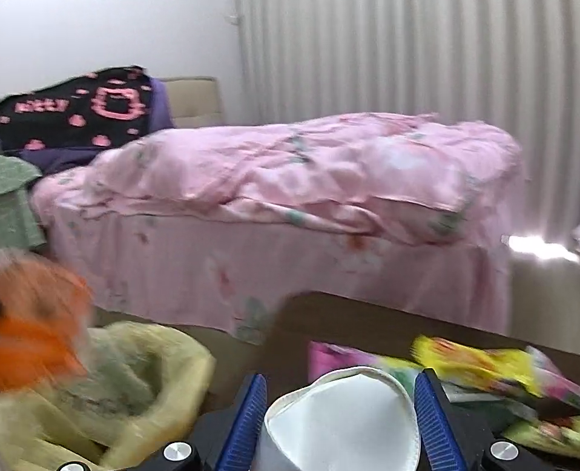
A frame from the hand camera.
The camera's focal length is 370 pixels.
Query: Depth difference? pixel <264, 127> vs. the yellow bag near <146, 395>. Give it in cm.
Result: 51.0 centimetres
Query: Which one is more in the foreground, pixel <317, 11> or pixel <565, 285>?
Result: pixel <565, 285>
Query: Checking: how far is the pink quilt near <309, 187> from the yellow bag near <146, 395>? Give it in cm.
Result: 39.9 centimetres
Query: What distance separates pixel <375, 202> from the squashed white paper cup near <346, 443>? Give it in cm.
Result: 46.3 centimetres
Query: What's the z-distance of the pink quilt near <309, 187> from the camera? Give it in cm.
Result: 61.4 centimetres
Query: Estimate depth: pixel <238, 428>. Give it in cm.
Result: 8.6 centimetres
